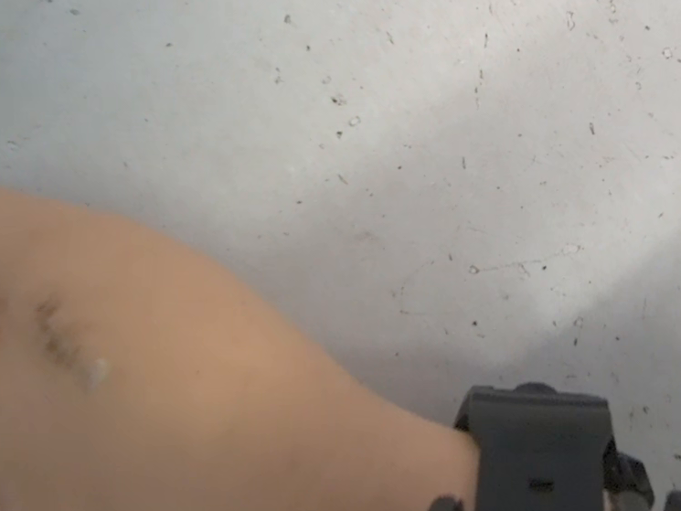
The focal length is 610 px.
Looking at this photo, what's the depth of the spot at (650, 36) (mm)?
165
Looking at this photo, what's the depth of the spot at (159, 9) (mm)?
177
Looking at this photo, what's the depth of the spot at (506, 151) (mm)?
166
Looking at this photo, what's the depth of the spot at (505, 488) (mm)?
101
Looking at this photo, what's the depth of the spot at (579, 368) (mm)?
160
